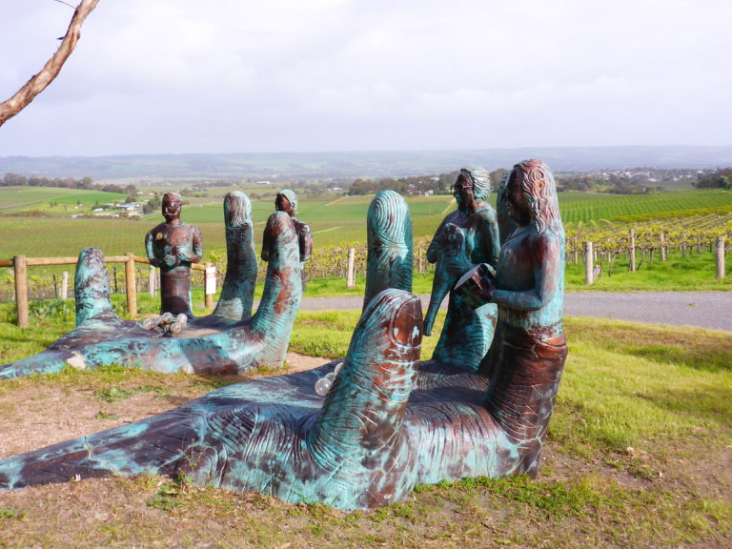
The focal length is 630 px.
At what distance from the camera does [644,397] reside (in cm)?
606

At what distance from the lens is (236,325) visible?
705cm

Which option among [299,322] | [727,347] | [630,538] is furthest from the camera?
[299,322]

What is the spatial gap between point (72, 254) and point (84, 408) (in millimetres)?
38152

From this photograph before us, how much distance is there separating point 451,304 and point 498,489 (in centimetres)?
175

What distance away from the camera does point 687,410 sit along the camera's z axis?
5658mm

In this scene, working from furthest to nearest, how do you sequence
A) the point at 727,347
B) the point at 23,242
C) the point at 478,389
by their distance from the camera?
the point at 23,242 > the point at 727,347 > the point at 478,389

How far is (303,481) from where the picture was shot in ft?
11.5

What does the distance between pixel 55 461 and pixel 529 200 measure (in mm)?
3115

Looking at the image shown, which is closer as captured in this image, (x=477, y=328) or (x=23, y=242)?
(x=477, y=328)

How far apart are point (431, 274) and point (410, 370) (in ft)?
63.0

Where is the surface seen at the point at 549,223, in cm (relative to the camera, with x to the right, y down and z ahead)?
(106, -30, 375)

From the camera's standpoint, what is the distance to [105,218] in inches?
2469

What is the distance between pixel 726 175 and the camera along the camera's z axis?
259ft

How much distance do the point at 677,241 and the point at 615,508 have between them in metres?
24.3

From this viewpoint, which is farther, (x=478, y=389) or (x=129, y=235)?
(x=129, y=235)

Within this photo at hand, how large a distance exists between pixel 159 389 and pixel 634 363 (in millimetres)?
5302

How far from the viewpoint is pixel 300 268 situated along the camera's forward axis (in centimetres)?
685

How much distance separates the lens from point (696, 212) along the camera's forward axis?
42270mm

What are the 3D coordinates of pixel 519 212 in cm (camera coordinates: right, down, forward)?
(92, -38, 386)

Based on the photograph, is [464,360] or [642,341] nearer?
[464,360]

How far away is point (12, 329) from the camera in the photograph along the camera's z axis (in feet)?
30.0

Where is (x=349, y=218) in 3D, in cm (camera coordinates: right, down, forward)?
(-166, -544, 6169)
